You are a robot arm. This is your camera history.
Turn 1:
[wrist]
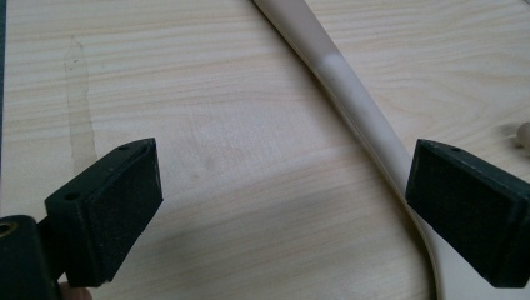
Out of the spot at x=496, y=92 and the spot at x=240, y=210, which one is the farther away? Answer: the spot at x=496, y=92
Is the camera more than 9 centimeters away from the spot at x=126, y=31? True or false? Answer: true
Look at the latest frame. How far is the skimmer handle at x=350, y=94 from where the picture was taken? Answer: 12.8 centimeters
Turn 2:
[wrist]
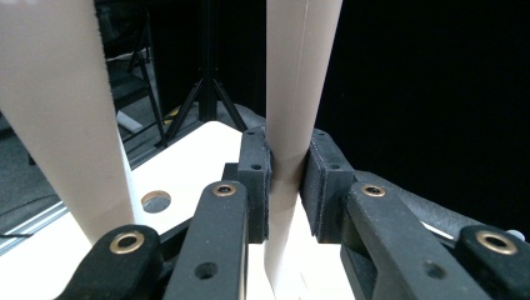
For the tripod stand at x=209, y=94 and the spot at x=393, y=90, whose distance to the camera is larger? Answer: the tripod stand at x=209, y=94
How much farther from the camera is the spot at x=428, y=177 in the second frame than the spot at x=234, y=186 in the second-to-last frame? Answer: 114.8 centimeters
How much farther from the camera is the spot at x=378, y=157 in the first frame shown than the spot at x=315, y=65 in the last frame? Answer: 5.0 centimeters
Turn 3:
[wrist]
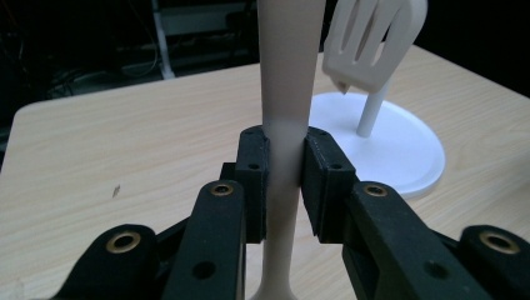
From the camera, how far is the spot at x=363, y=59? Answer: 25.2 centimeters
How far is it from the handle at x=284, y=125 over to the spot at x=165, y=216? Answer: 22.3 centimeters
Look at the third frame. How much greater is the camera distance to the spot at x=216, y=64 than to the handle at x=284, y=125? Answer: 178.4 centimeters
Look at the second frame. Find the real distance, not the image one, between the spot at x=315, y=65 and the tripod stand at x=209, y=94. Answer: 153.6 centimeters
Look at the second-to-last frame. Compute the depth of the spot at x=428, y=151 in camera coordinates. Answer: 120.1 centimeters
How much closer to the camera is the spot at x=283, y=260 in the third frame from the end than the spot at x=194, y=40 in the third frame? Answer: 193.0 centimeters
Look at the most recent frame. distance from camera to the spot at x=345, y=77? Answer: 26.7 centimeters
